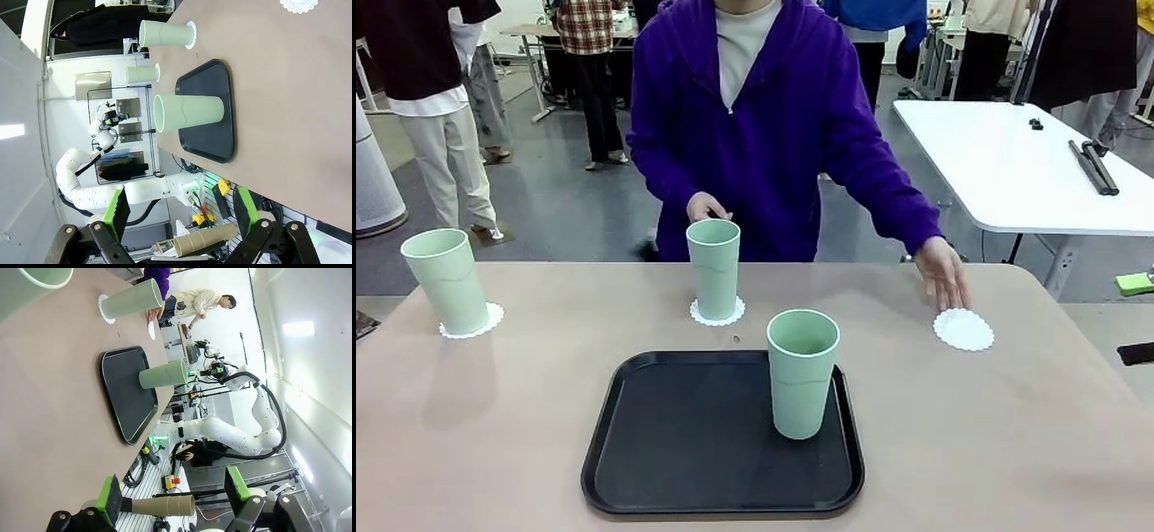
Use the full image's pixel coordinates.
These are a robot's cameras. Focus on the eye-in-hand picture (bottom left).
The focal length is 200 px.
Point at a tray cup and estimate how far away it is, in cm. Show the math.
Location: (164, 374)
Opposite edges: (161, 364), (166, 385)
Apparent span = sqrt((166 - 161)^2 + (385 - 364)^2) = 22 px
Actual span ≈ 7.2 cm
Depth = focal length * actual span / apparent span = 200 * 7.2 / 22 = 65.5 cm
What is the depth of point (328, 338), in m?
1.94
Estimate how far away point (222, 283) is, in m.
2.93
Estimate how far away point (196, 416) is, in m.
2.79
